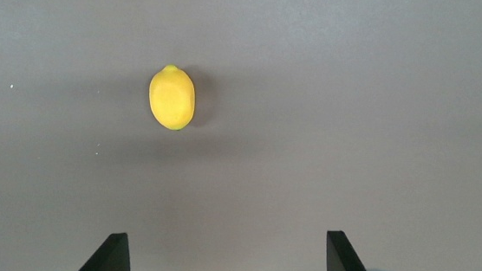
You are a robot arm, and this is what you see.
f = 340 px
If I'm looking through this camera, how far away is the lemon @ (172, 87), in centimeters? 44.7
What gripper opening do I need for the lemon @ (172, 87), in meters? 0.061
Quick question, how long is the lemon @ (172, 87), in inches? 3.5
